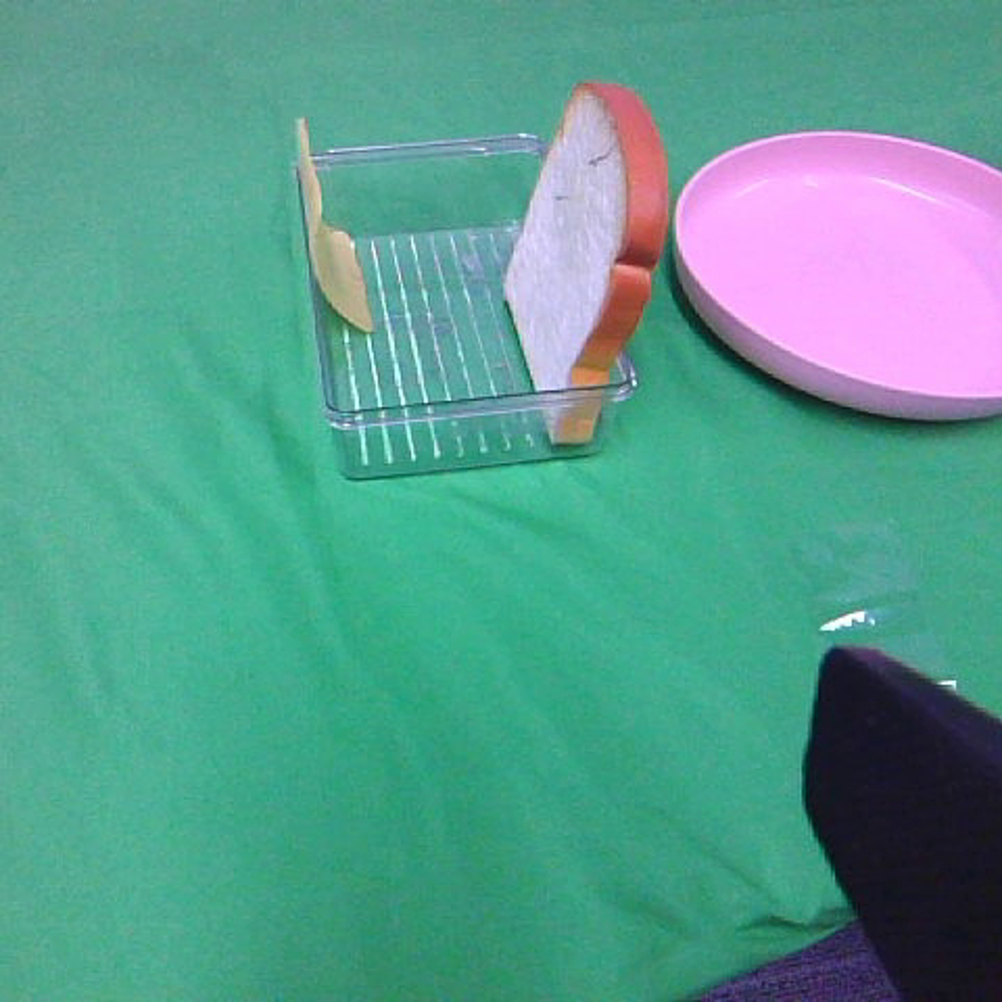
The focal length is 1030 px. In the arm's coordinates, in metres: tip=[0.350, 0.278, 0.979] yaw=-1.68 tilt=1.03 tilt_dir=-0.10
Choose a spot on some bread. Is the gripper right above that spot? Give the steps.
Bread: pixel (581, 251)
Spot straight below the gripper: below the image
Offset right in the image ≈ 0.080 m
Offset up in the image ≈ 0.289 m
Image right, in the arm's axes = (cos(yaw), sin(yaw)) = (cos(-1.68), sin(-1.68)) = (-0.109, -0.994)
Image up, in the arm's axes = (-sin(yaw), cos(yaw)) = (0.994, -0.109)
Move = offset right × image right + offset up × image up = 0.080 × (-0.109, -0.994) + 0.289 × (0.994, -0.109) = (0.279, -0.111) m
Goal = tip + move = (0.350, 0.278) + (0.279, -0.111) = (0.629, 0.167) m
Length of the move = √(0.279² + (-0.111)²) = 0.300 m
Lined up (within 0.02 m)? 0.300 ≥ 0.02, so no
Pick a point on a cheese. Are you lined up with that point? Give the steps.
Cheese: pixel (337, 259)
Spot straight below the gripper: below the image
Offset right in the image ≈ -0.028 m
Offset up in the image ≈ 0.358 m
Image right, in the arm's axes = (cos(yaw), sin(yaw)) = (cos(-1.68), sin(-1.68)) = (-0.109, -0.994)
Image up, in the arm's axes = (-sin(yaw), cos(yaw)) = (0.994, -0.109)
Move = offset right × image right + offset up × image up = -0.028 × (-0.109, -0.994) + 0.358 × (0.994, -0.109) = (0.359, -0.011) m
Goal = tip + move = (0.350, 0.278) + (0.359, -0.011) = (0.709, 0.267) m
Length of the move = √(0.359² + (-0.011)²) = 0.359 m
Lined up (within 0.02 m)? 0.359 ≥ 0.02, so no
